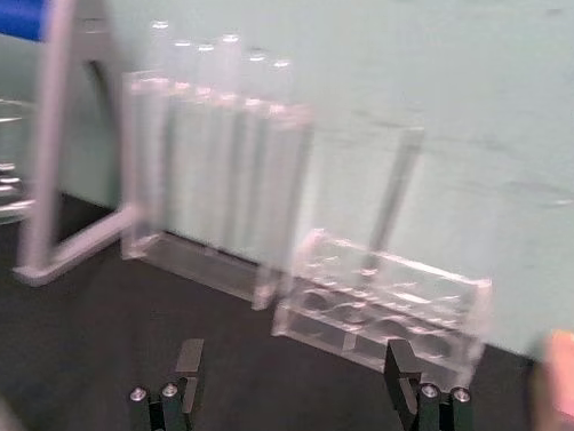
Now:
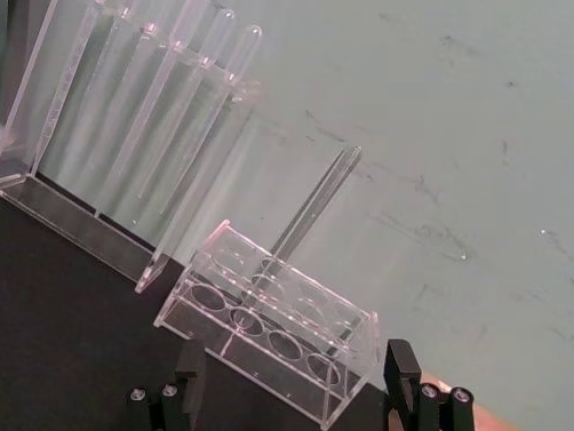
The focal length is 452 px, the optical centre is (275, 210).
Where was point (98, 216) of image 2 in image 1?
[217, 252]
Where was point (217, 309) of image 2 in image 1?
[327, 309]
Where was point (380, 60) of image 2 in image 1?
[409, 41]
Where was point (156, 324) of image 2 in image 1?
[274, 333]
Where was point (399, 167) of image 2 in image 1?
[463, 134]
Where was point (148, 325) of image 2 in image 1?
[268, 336]
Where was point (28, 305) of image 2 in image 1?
[173, 339]
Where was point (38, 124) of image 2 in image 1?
[151, 193]
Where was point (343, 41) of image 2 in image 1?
[370, 38]
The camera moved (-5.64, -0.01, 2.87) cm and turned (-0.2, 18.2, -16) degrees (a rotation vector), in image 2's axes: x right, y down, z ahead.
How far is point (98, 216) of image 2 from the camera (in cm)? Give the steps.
In image 1: (217, 252)
Lens distortion: small
Corrected for the turn = (217, 252) rotated by (0.2, -18.2, 16) degrees = (51, 214)
Parallax in x = 51 - 98 = -47 px
Pixels from centre = 51 - 275 = -224 px
Depth = (focal length · move right - pixels from centre · move ahead) / parallax = (452 · (-5.64) - (-224) · 2.87) / (-47) = (-2549.28 - (-642.88)) / (-47) = -1906.4 / (-47) = 40.6 cm
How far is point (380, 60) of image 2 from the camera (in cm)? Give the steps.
In image 1: (409, 41)
Lens distortion: small
Corrected for the turn = (409, 41) rotated by (0.2, -18.2, 16) degrees = (302, 70)
Parallax in x = 302 - 380 = -78 px
Pixels from centre = 302 - 275 = 27 px
Depth = (focal length · move right - pixels from centre · move ahead) / parallax = (452 · (-5.64) - 27 · 2.87) / (-78) = (-2549.28 - 77.49) / (-78) = -2626.77 / (-78) = 33.7 cm
